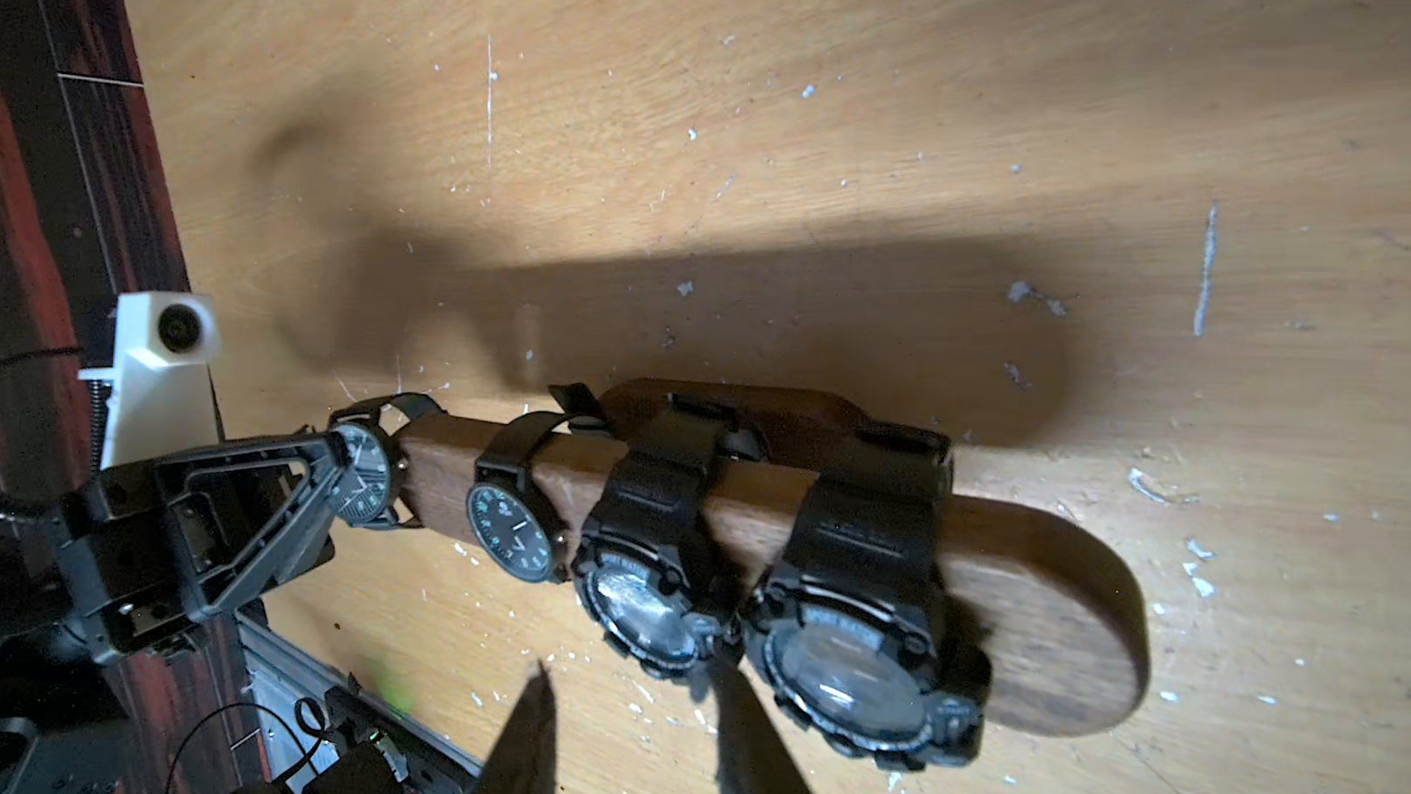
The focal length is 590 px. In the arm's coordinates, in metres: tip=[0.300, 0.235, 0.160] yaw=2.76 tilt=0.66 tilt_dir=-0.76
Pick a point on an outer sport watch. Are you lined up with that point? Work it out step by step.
Outer sport watch: at (859, 661)
Spot straight below the gripper: (623, 705)
Gap right in the image ~ 0.023 m
Gap up in the image ~ -0.015 m (measured parallel to the ground, though from here the point appears above the landing spot)
Image right, in the arm's axes = (cos(yaw), sin(yaw)) = (cos(2.76), sin(2.76)) = (-0.928, 0.372)
Image up, in the arm's axes = (-sin(yaw), cos(yaw)) = (-0.372, -0.928)
Move = gap right * image right + gap up * image up = 0.023 * (-0.928, 0.372) + (-0.015) * (-0.372, -0.928) = (-0.016, 0.022) m
New position = tip + move = (0.300, 0.235) + (-0.016, 0.022) = (0.284, 0.257) m
Length of the move = sqrt((-0.016)**2 + 0.022**2) = 0.027 m
Lined up (within 0.02 m)? 0.027 >= 0.02, so no
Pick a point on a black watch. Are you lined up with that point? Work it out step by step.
Black watch: at (518, 525)
Spot straight below the gripper: (623, 705)
Gap right in the image ~ -0.089 m
Gap up in the image ~ -0.024 m (measured parallel to the ground, though from here the point appears above the landing spot)
Image right, in the arm's axes = (cos(yaw), sin(yaw)) = (cos(2.76), sin(2.76)) = (-0.928, 0.372)
Image up, in the arm's axes = (-sin(yaw), cos(yaw)) = (-0.372, -0.928)
Move = gap right * image right + gap up * image up = -0.089 * (-0.928, 0.372) + (-0.024) * (-0.372, -0.928) = (0.092, -0.011) m
New position = tip + move = (0.300, 0.235) + (0.092, -0.011) = (0.392, 0.224) m
Length of the move = sqrt(0.092**2 + (-0.011)**2) = 0.093 m
Lined up (within 0.02 m)? 0.093 >= 0.02, so no
